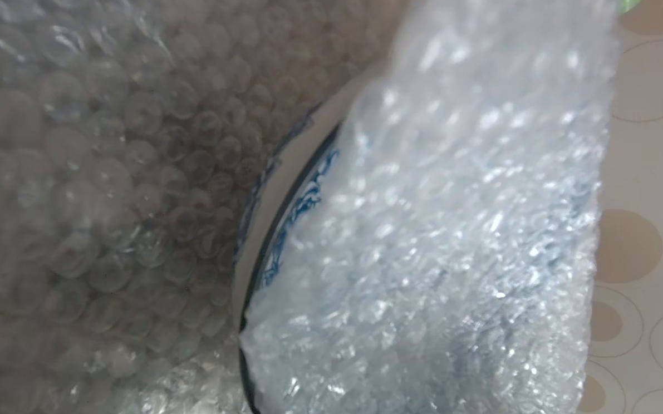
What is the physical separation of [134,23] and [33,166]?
0.124 feet

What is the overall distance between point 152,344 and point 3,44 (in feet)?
0.24

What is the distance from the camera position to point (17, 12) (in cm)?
6.2

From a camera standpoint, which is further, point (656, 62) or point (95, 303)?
point (656, 62)

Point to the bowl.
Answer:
[283,188]

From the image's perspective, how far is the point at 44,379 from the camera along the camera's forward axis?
73 mm

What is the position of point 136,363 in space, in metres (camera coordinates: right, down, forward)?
(-0.053, 0.040, 0.092)

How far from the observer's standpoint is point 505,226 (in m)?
0.10

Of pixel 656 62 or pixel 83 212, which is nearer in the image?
pixel 83 212

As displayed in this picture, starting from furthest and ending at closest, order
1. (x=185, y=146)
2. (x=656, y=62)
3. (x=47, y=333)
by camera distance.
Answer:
(x=656, y=62), (x=185, y=146), (x=47, y=333)

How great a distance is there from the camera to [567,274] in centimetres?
13.1

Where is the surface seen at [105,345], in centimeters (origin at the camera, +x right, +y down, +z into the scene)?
(-5.7, 3.3, 8.4)

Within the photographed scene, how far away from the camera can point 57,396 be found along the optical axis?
0.248ft

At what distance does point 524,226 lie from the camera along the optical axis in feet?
0.36

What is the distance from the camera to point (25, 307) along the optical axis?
68 millimetres

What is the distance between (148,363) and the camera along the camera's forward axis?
95mm

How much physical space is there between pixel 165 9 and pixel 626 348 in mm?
777

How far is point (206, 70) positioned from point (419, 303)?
0.268 ft
